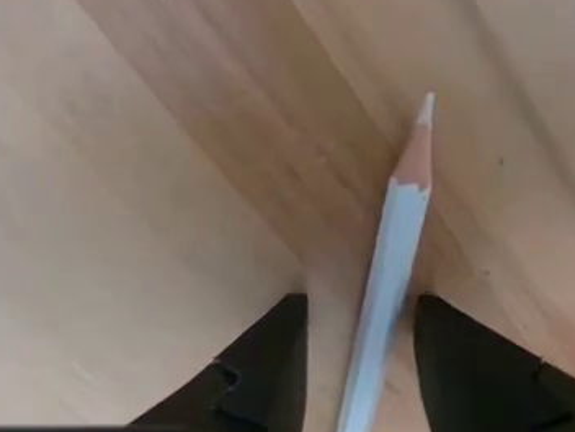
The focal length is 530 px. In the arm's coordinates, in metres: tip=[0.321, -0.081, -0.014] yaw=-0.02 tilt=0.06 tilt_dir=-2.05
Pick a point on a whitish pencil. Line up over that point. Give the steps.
Whitish pencil: pixel (386, 256)
Spot straight below the gripper: (367, 313)
Offset right in the picture ≈ 0.002 m
Offset up in the picture ≈ 0.020 m
Picture right, in the arm's axes = (cos(yaw), sin(yaw)) = (cos(-0.02), sin(-0.02)) = (1.000, -0.020)
Picture up, in the arm's axes = (-sin(yaw), cos(yaw)) = (0.020, 1.000)
Move = offset right × picture right + offset up × picture up = 0.002 × (1.000, -0.020) + 0.020 × (0.020, 1.000) = (0.002, 0.020) m
Goal = tip + move = (0.321, -0.081) + (0.002, 0.020) = (0.323, -0.061) m
Distance to move = √(0.002² + 0.020²) = 0.02010 m
Lined up before moving (within 0.02 m)? 0.02010 ≥ 0.02, so no
